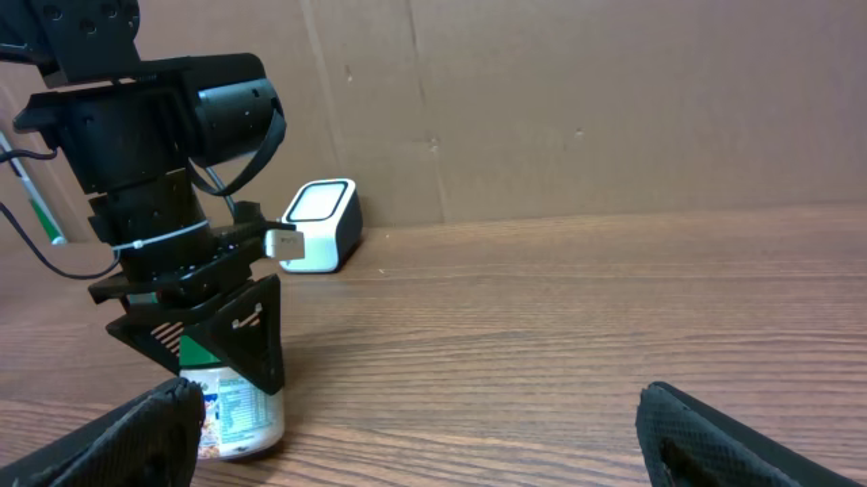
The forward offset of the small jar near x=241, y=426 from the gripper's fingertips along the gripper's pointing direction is 14 centimeters.
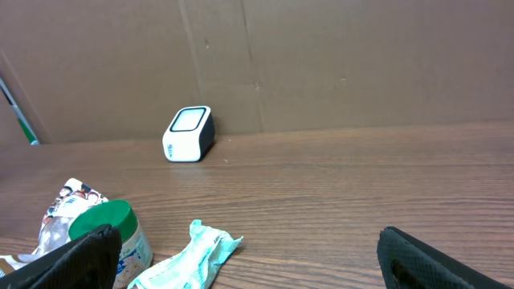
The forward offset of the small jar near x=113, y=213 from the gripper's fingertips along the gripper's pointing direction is 17 centimeters.
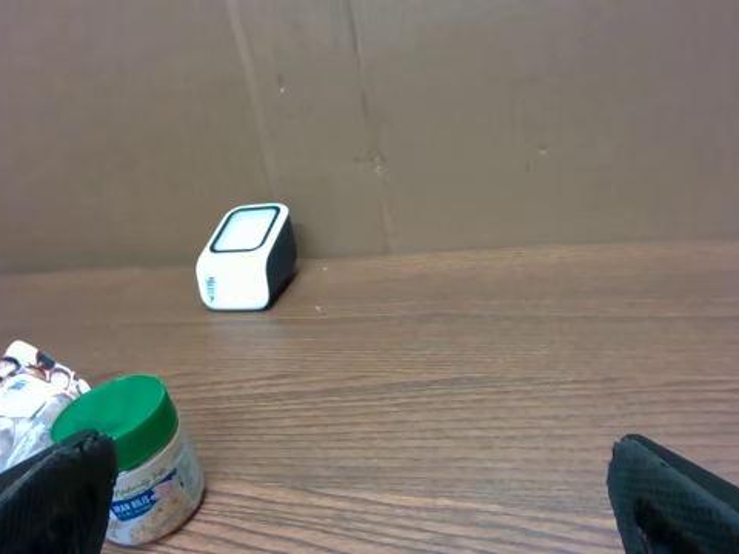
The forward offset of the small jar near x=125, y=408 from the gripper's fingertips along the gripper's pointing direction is 16 centimeters.
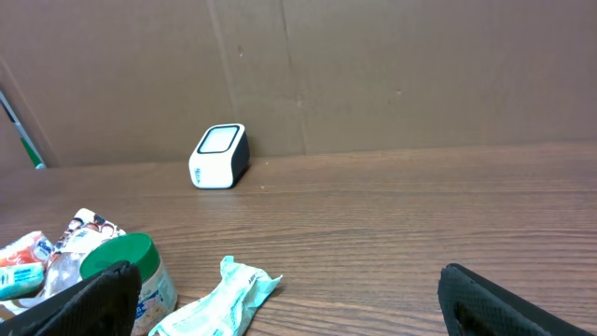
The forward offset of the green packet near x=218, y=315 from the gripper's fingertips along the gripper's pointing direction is 12 centimeters.
